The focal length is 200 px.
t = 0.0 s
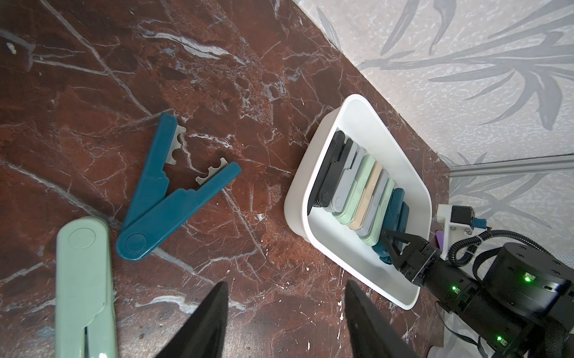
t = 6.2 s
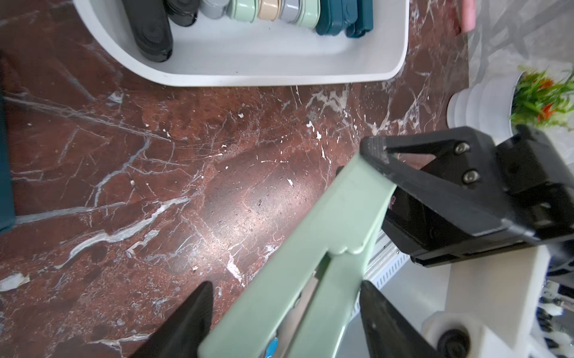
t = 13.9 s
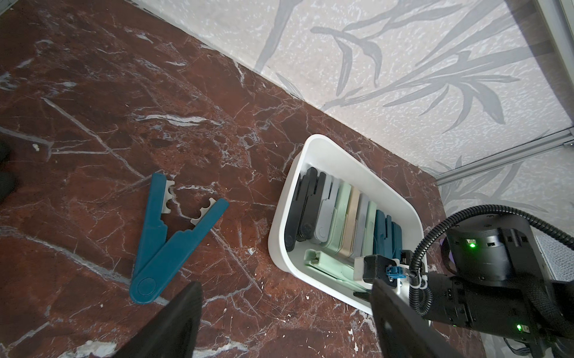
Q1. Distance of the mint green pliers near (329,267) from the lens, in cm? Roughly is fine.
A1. 31

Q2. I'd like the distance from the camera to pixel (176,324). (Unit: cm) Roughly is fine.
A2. 7

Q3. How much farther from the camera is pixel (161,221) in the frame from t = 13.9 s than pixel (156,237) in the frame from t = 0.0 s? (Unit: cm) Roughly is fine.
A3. 5

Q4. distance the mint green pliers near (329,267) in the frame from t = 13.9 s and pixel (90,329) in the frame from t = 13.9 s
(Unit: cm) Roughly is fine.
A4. 28

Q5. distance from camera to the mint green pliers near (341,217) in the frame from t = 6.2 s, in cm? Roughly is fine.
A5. 10

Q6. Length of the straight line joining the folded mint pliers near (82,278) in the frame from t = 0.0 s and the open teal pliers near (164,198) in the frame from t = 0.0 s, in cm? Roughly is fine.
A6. 8

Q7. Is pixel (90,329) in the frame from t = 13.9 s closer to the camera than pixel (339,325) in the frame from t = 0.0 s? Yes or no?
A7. yes

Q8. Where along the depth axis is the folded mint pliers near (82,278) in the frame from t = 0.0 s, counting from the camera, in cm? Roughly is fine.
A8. 17

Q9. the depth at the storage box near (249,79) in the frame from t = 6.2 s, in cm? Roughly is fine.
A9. 18

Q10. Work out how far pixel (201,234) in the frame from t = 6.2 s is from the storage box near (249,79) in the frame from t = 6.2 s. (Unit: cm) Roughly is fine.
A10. 18

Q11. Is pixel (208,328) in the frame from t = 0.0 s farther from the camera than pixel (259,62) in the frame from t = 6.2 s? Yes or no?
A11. no

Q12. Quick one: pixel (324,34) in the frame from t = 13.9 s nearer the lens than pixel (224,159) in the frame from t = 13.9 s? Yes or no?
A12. no

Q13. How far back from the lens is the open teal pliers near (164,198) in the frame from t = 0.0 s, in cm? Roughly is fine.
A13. 21

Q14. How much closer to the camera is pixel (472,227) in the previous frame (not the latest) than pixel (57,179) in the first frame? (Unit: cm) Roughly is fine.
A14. 7

